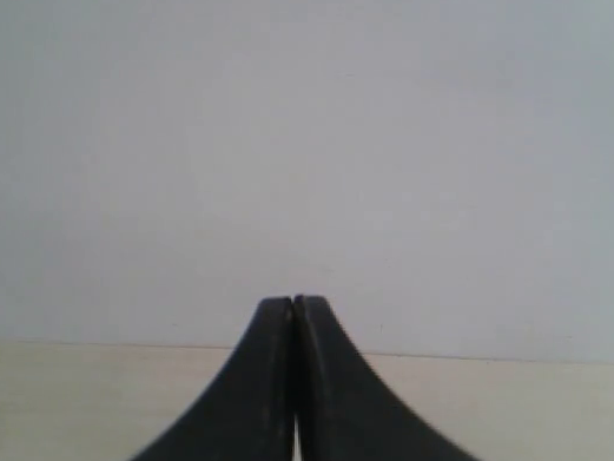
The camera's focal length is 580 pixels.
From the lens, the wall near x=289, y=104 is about 0.578 metres away.
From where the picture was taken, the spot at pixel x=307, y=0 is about 0.531 metres away.
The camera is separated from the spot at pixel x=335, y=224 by 0.644 metres.
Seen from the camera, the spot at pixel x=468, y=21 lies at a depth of 0.552 metres.
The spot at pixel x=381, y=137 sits 0.602 metres from the camera.
